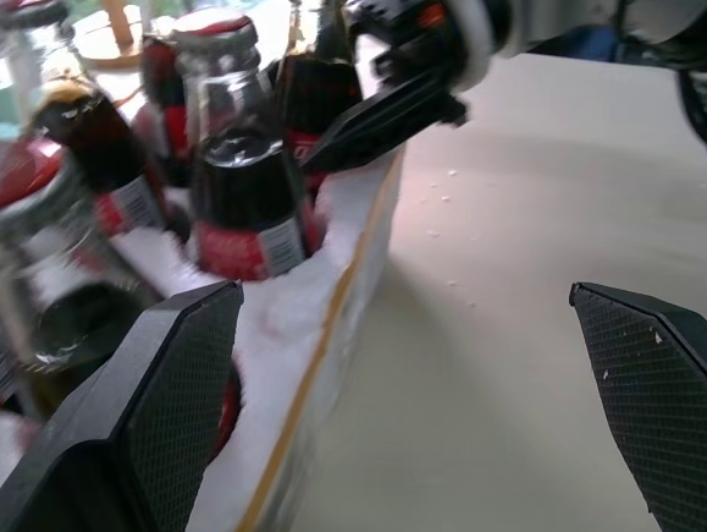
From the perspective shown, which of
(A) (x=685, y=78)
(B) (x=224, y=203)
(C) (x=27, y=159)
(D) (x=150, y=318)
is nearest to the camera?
(D) (x=150, y=318)

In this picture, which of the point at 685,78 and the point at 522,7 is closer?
the point at 522,7

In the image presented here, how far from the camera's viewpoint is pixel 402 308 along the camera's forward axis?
28.5cm

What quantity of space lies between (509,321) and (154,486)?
245mm

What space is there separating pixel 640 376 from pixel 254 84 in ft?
0.495

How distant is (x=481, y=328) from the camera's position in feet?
0.903

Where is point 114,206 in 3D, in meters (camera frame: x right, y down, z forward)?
(-0.100, -0.025, 0.203)

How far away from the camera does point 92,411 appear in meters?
0.060

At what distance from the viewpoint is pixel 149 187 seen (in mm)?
214

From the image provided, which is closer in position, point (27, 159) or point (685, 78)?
point (27, 159)

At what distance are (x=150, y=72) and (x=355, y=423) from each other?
205mm

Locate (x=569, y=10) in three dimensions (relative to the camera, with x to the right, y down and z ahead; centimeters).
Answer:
(10.2, -12.1, 22.3)

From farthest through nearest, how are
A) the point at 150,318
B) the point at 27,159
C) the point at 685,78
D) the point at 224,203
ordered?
the point at 685,78, the point at 224,203, the point at 27,159, the point at 150,318

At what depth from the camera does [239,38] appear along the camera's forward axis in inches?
6.37

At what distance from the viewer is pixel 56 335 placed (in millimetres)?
118

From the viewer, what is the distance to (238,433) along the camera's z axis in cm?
13.5

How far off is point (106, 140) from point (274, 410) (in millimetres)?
134

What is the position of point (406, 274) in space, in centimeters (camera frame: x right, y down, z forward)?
(3.3, 0.5, 30.4)

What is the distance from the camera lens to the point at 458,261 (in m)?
0.313

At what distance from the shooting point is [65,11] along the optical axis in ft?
0.574

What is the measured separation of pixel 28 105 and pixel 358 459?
20.0 centimetres
